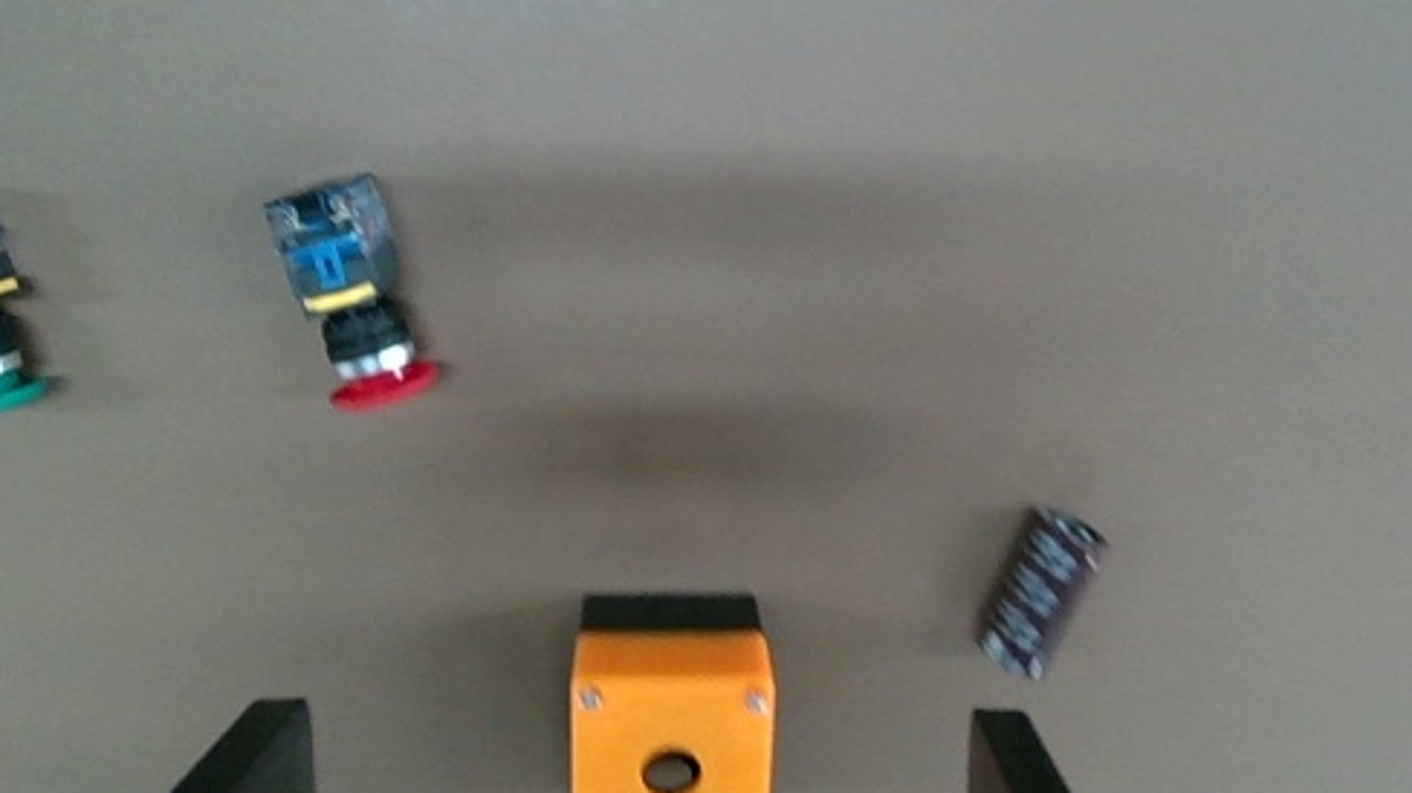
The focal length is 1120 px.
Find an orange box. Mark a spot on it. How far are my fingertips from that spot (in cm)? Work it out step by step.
Where the fingertips would meet: pixel (651, 736), depth ≈ 16.4 cm
Orange box: pixel (675, 678), depth ≈ 39.8 cm
Ahead = object depth - fingertip depth = 39.8 - 16.4 = 23.4 cm
Right of the fingertips ≈ -0.7 cm
Down from the fingertips ≈ 6.5 cm
Distance = sqrt(ahead^2 + right^2 + down^2) = sqrt(23.4^2 + (-0.7)^2 + 6.5^2) = 24.3 cm
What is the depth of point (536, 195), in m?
0.407
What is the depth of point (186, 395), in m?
0.419
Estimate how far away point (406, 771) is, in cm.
47.0
